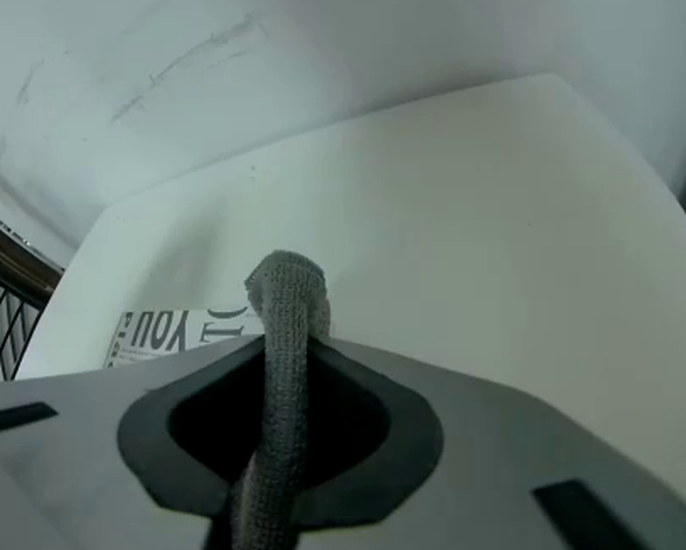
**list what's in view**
A white tabletop, a grey knitted cloth, a white item with dark printed lettering, a scuffed pale wall, and the grey and black gripper.

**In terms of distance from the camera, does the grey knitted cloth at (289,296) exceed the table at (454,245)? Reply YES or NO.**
NO

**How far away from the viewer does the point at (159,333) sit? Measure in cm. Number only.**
15

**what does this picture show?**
A wrist or gripper camera looks over a mostly bare white surface against a wall, with grey knitted fabric at the gripper and something printed lying just beyond it.

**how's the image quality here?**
It's a bit soft and low-res with dim, cool lighting, but the main shapes are clear.

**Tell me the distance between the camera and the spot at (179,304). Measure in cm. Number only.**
20

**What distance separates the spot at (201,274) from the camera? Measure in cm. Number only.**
21

